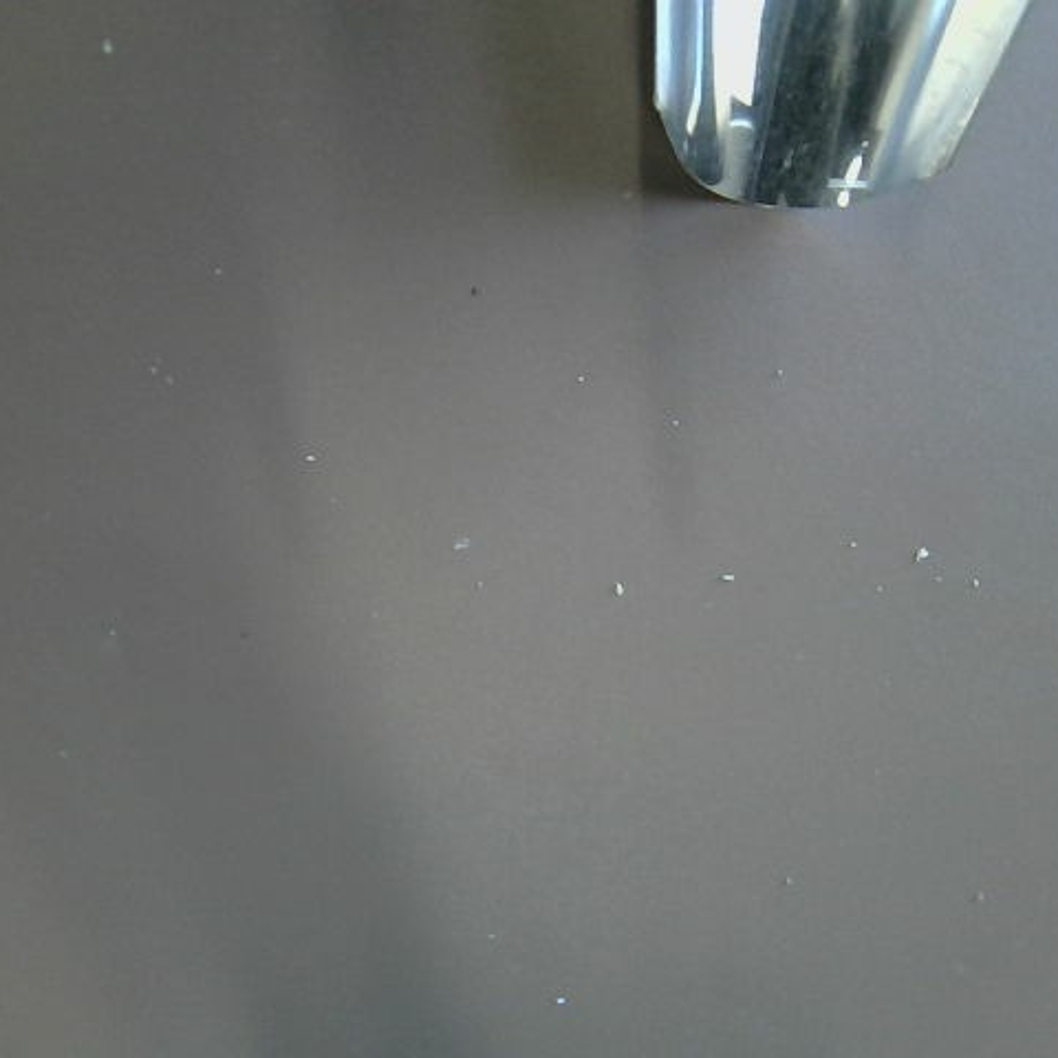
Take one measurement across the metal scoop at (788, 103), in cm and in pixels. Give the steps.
Physical span ~ 7.2 cm
Edges: (655, 103), (977, 103)
Span in the image = 977 - 655 = 322 px
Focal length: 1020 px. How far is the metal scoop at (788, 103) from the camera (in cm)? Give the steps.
Depth = focal length * physical span / span in the image = 1020 * 7.2 / 322 = 22.8 cm
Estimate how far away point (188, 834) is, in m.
0.273
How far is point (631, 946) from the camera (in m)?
0.292
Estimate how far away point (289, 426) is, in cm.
25.1
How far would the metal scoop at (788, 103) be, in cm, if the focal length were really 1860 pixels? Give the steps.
Depth = focal length * physical span / span in the image = 1860 * 7.2 / 322 = 41.6 cm
